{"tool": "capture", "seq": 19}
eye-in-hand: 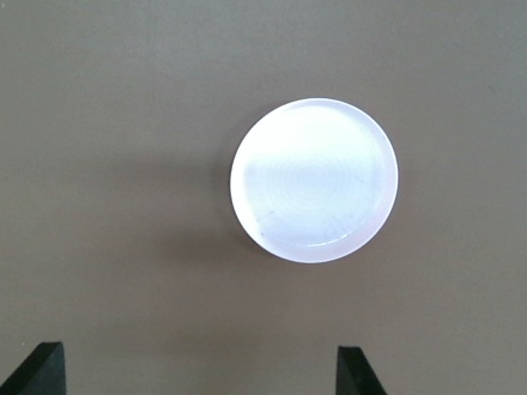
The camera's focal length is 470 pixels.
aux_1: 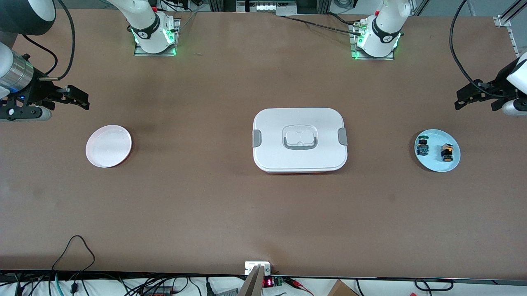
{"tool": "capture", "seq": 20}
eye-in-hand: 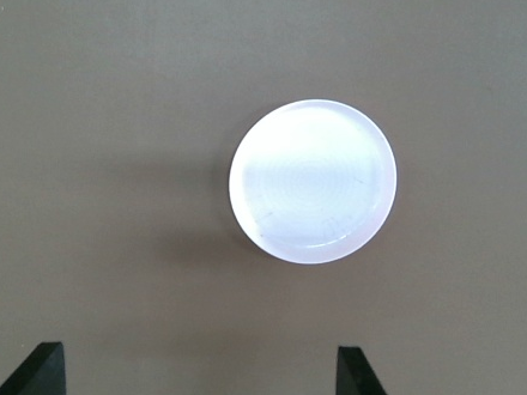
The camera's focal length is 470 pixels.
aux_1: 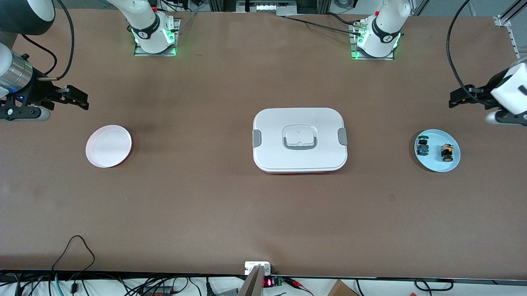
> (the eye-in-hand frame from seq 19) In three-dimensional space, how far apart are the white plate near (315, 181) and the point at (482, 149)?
Just about 19.3 cm.
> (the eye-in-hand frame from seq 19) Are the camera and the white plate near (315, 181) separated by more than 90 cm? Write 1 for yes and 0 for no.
0
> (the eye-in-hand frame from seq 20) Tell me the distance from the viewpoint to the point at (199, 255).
Depth: 53.7 cm.
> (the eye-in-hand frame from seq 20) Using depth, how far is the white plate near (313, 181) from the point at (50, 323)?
About 35.2 cm, straight-line.
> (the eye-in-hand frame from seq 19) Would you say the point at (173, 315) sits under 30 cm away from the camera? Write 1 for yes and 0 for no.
0
